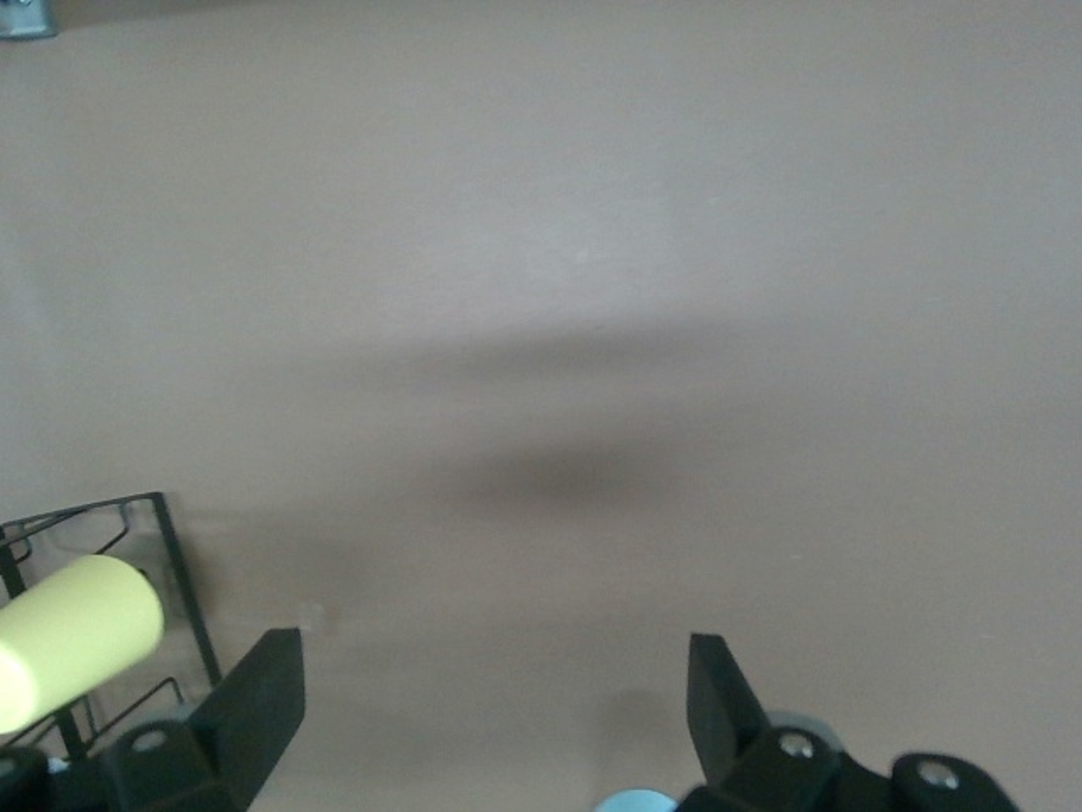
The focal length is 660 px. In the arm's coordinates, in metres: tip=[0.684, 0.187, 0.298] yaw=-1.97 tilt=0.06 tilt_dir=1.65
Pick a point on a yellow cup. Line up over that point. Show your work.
Yellow cup: at (75, 635)
Going straight down, the gripper lands at: (547, 433)
Offset right in the image ≈ -0.244 m
Offset up in the image ≈ -0.081 m
Image right, in the arm's axes = (cos(yaw), sin(yaw)) = (cos(-1.97), sin(-1.97)) = (-0.389, -0.921)
Image up, in the arm's axes = (-sin(yaw), cos(yaw)) = (0.921, -0.389)
Move = offset right × image right + offset up × image up = -0.244 × (-0.389, -0.921) + (-0.081) × (0.921, -0.389) = (0.020, 0.256) m
Target = tip + move = (0.684, 0.187) + (0.020, 0.256) = (0.704, 0.443) m
Distance to move = √(0.020² + 0.256²) = 0.257 m
Lined up to begin with (within 0.02 m)? 0.257 ≥ 0.02, so no
